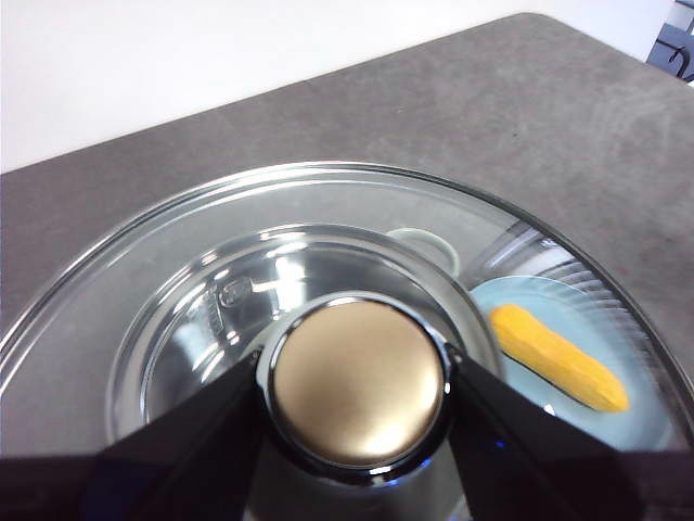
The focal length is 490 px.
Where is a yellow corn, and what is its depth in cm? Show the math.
Position in the image: (526, 339)
Endpoints: (546, 378), (571, 343)
Size in pixels = √((571 − 546)² + (378 − 343)²) = 43 px
Physical size ≈ 3.9 cm
Distance = focal length × physical size / size in pixels = 490 × 3.9 / 43 = 44.4 cm
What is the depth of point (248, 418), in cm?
10.6
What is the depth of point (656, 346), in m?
0.152
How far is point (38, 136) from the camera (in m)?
0.612
